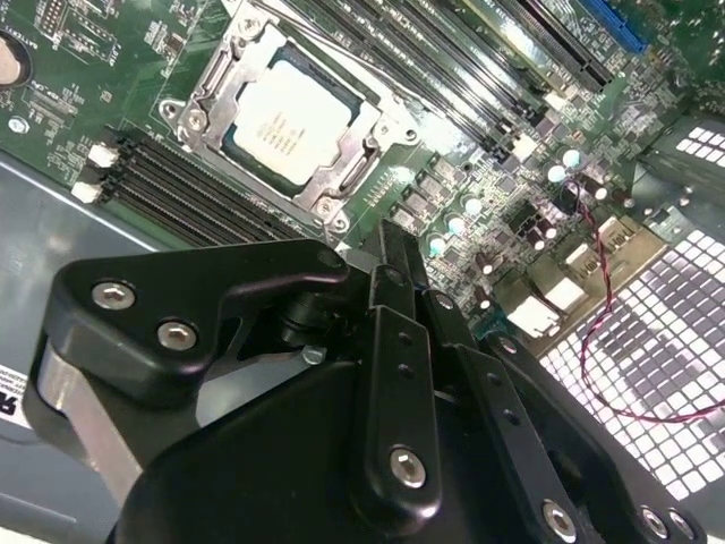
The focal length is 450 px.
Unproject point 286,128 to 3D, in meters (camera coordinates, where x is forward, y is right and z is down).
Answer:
(0.201, -0.034, -0.063)

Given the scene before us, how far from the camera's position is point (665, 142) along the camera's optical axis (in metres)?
0.210

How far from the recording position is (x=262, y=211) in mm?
228

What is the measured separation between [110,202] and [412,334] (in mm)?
190

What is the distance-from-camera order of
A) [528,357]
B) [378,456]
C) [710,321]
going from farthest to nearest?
[710,321]
[528,357]
[378,456]

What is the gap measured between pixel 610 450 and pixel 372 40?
17.3 centimetres

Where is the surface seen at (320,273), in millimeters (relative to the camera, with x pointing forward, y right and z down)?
(106, -10, 1)

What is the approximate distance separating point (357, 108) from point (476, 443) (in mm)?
160

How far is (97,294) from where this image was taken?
0.070m

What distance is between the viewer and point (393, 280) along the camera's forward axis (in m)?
0.121

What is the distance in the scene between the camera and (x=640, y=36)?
182 mm

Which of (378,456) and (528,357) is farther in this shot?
(528,357)

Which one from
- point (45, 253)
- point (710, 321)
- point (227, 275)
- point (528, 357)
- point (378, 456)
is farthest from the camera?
point (45, 253)

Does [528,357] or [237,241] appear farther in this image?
[237,241]

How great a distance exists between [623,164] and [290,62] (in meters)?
0.167

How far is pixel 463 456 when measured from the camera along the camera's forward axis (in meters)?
0.079

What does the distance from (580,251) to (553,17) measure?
0.109 m

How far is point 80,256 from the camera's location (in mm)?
222

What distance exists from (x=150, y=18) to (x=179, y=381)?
0.181 metres

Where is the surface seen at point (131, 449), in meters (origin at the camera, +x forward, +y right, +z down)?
(0.062, -0.032, 0.025)

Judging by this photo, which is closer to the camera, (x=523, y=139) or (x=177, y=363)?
(x=177, y=363)

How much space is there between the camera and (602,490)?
0.086 metres

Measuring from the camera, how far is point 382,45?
0.625ft
